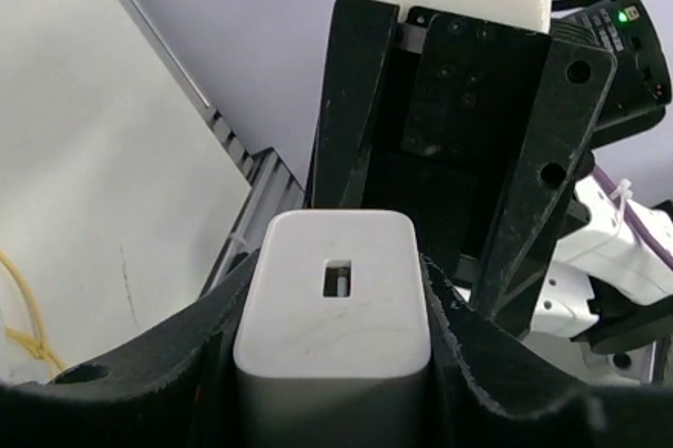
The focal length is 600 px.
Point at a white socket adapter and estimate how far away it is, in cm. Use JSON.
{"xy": [333, 336], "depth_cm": 9.6}
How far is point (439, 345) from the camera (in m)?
0.091
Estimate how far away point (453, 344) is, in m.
0.089
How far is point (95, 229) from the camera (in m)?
0.451
